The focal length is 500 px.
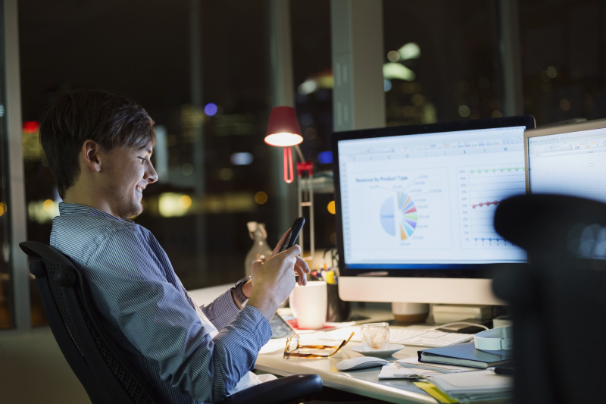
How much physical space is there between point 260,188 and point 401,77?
4.49 feet

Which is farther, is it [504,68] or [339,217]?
[504,68]

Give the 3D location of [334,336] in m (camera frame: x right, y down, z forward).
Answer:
(0.09, 0.39, 1.43)

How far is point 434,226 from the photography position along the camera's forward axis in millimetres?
1367

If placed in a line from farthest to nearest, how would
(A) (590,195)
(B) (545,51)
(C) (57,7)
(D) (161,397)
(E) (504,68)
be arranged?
(B) (545,51)
(E) (504,68)
(C) (57,7)
(D) (161,397)
(A) (590,195)

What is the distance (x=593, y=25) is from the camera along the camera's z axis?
4957 mm

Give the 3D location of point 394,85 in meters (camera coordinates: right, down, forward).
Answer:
(0.60, -0.77, 3.28)

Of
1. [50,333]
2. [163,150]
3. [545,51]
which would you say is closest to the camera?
[50,333]

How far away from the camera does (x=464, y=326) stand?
1.46 m

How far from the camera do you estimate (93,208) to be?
3.48ft

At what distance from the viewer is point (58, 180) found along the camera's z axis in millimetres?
1114

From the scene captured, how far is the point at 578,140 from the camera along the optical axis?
1.13 metres

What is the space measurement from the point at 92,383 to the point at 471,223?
975 mm

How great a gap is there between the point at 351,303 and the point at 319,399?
60 cm

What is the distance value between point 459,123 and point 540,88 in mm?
3905

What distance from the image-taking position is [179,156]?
3.34 m

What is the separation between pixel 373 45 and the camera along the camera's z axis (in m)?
2.22

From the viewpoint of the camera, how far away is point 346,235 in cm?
148

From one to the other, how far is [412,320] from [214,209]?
2.53 meters

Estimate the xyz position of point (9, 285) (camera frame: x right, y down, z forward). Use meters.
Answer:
(-1.19, 0.34, 2.03)

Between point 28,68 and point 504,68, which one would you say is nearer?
point 28,68

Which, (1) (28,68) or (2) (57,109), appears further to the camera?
(1) (28,68)

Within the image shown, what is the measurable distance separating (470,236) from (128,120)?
2.98 feet
